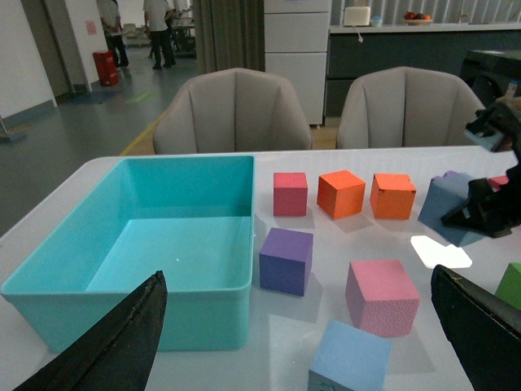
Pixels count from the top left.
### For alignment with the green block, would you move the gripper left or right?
Right

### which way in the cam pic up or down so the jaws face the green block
Down

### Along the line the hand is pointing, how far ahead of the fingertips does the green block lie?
19.9 centimeters

